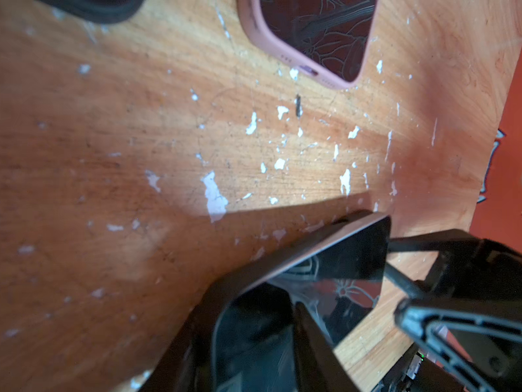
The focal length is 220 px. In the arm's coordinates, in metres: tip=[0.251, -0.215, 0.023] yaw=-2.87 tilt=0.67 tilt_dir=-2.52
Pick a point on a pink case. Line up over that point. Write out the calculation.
Pink case: at (264, 38)
Spot straight below the gripper: (227, 297)
Offset right in the image: about 0.013 m
Offset up in the image: about 0.102 m
Image right, in the arm's axes = (cos(yaw), sin(yaw)) = (cos(-2.87), sin(-2.87)) = (-0.963, -0.268)
Image up, in the arm's axes = (-sin(yaw), cos(yaw)) = (0.268, -0.963)
Move = offset right * image right + offset up * image up = 0.013 * (-0.963, -0.268) + 0.102 * (0.268, -0.963) = (0.015, -0.102) m
Target = tip + move = (0.251, -0.215) + (0.015, -0.102) = (0.266, -0.317) m
Distance to move = sqrt(0.015^2 + (-0.102)^2) = 0.103 m
Lined up already (within 0.02 m)? 0.103 >= 0.02, so no
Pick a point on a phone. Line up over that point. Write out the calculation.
Phone: at (316, 34)
Spot straight below the gripper: (227, 297)
Offset right in the image: about 0.039 m
Offset up in the image: about 0.107 m
Image right, in the arm's axes = (cos(yaw), sin(yaw)) = (cos(-2.87), sin(-2.87)) = (-0.963, -0.268)
Image up, in the arm's axes = (-sin(yaw), cos(yaw)) = (0.268, -0.963)
Move = offset right * image right + offset up * image up = 0.039 * (-0.963, -0.268) + 0.107 * (0.268, -0.963) = (-0.009, -0.113) m
Target = tip + move = (0.251, -0.215) + (-0.009, -0.113) = (0.242, -0.328) m
Distance to move = sqrt((-0.009)^2 + (-0.113)^2) = 0.113 m
Lined up already (within 0.02 m)? 0.113 >= 0.02, so no
